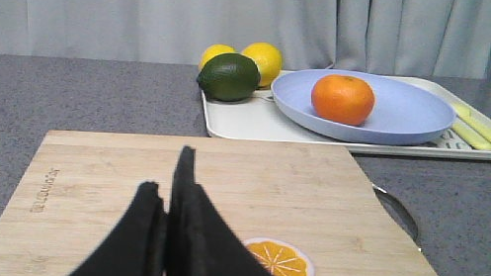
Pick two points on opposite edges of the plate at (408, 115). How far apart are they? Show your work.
True span ≈ 21.8 cm
Edges: (273, 98), (454, 118)
Span in pixels = sqrt((454 - 273)^2 + (118 - 98)^2) = 182 px
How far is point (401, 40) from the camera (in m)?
0.850
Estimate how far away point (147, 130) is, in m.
0.592
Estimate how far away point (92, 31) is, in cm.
82.8
